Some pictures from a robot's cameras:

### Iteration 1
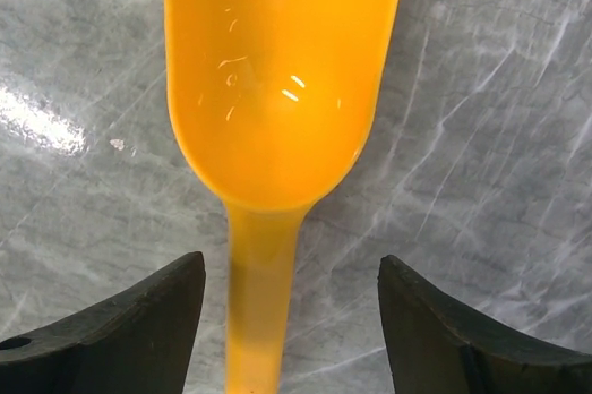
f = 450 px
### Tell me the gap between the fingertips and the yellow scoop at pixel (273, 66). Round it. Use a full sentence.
From the end effector fingertips to the yellow scoop at pixel (273, 66) it is 6 cm.


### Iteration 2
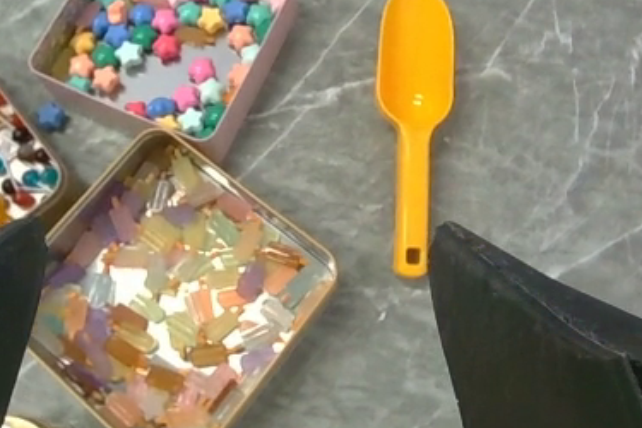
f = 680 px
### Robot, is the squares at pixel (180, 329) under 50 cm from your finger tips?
yes


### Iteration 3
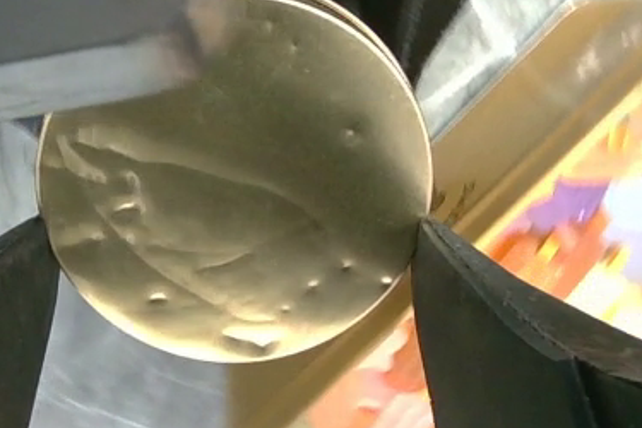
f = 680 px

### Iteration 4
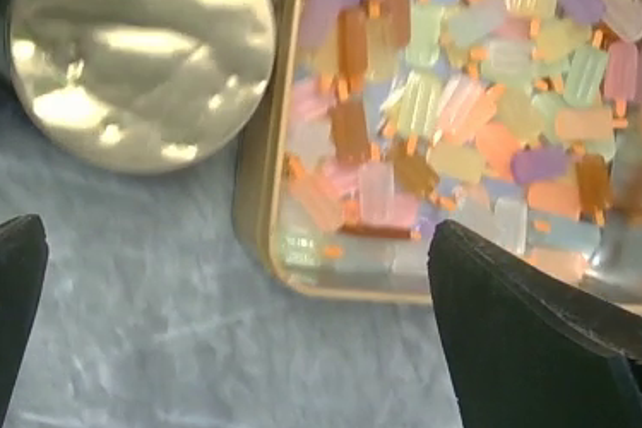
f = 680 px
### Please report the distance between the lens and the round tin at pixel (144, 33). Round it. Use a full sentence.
The estimated depth of the round tin at pixel (144, 33) from the camera is 21 cm.

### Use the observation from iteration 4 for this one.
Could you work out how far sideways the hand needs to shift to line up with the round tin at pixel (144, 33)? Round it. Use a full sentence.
The lateral move that lines the hand up with the round tin at pixel (144, 33) is 3 cm to the left.

